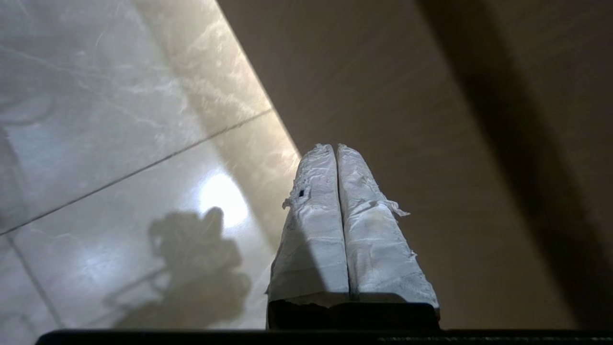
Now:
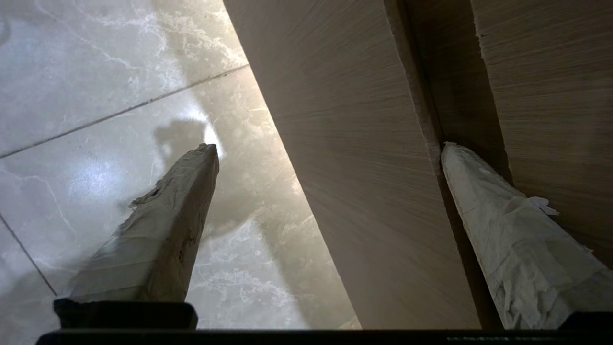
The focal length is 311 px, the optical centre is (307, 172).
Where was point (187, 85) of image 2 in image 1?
[207, 137]
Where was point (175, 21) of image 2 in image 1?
[195, 84]
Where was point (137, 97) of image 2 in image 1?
[162, 152]
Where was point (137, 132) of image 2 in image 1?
[163, 183]
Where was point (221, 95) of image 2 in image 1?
[238, 143]
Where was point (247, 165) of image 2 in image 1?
[266, 206]
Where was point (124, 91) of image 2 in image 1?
[151, 147]
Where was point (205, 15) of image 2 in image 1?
[220, 77]
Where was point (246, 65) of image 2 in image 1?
[258, 115]
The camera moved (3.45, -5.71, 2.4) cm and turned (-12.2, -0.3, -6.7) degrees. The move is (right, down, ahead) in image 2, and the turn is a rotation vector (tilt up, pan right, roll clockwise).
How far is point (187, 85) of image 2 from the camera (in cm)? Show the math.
In image 1: (207, 137)
Lens distortion: small
Corrected for the turn = (207, 137) rotated by (12.2, 0.3, 6.7) degrees = (213, 55)
Parallax in y = 55 - 85 = -30 px
Pixels from centre = 55 - 172 = -117 px
Depth = (focal length · move down - pixels from centre · move ahead) / parallax = (311 · (-5.71) - (-117) · 2.4) / (-30) = (-1775.81 - (-280.8)) / (-30) = -1495.01 / (-30) = 49.8 cm
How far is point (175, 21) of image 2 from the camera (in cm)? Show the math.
In image 1: (195, 84)
Lens distortion: small
Corrected for the turn = (195, 84) rotated by (12.2, 0.3, 6.7) degrees = (202, -7)
Parallax in y = -7 - 21 = -28 px
Pixels from centre = -7 - 172 = -179 px
Depth = (focal length · move down - pixels from centre · move ahead) / parallax = (311 · (-5.71) - (-179) · 2.4) / (-28) = (-1775.81 - (-429.6)) / (-28) = -1346.21 / (-28) = 48.1 cm
